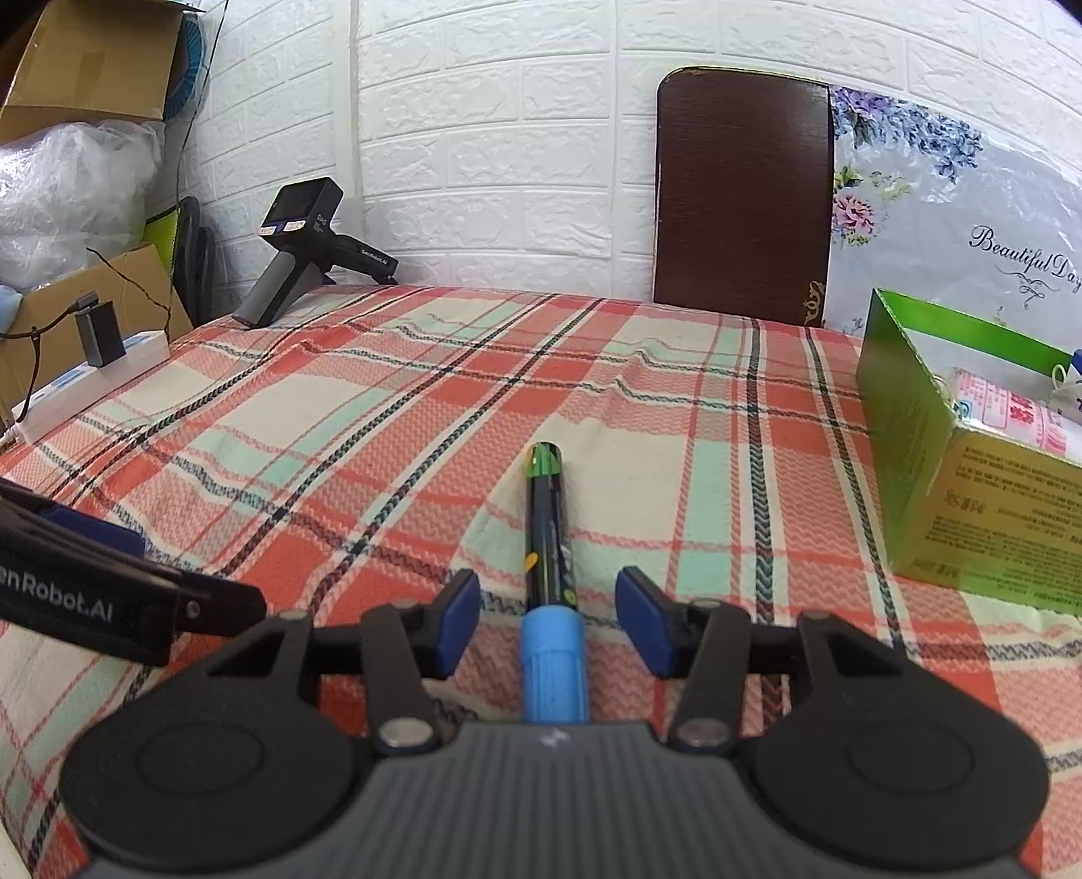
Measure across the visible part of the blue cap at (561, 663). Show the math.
Physical span ≈ 1.6 cm
Opposite edges: (521, 665), (586, 663)
Span in the image = √((586 − 521)² + (665 − 663)²) = 65 px
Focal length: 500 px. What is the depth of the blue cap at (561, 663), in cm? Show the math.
Distance from the camera = focal length × physical span / span in the image = 500 × 1.6 / 65 = 12.3 cm
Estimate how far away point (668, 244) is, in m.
0.455
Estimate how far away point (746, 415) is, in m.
0.264
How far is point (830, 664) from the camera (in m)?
0.066
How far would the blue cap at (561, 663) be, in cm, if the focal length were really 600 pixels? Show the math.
Distance from the camera = focal length × physical span / span in the image = 600 × 1.6 / 65 = 14.8 cm
